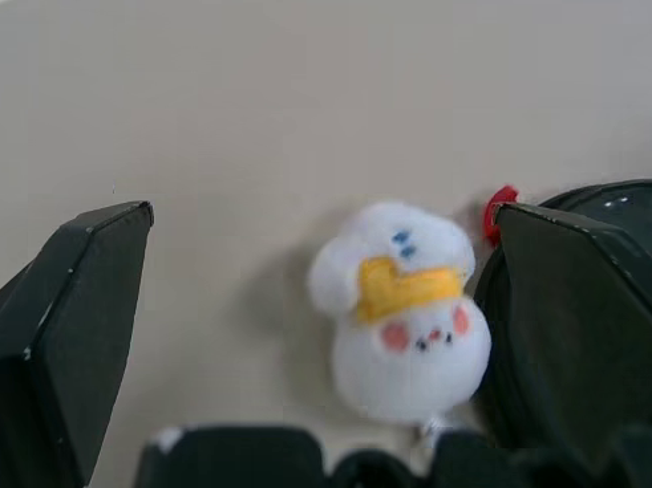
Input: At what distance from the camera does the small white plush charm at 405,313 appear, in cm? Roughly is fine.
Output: 17
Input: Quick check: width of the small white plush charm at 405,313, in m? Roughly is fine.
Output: 0.05
